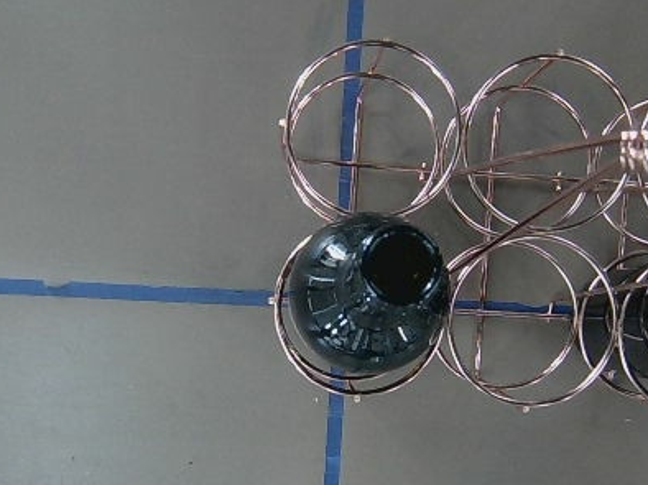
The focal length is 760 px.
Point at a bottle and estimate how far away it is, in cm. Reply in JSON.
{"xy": [369, 275], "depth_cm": 23.5}
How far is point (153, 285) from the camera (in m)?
0.48
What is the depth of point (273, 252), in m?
0.49
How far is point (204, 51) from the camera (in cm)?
47.4
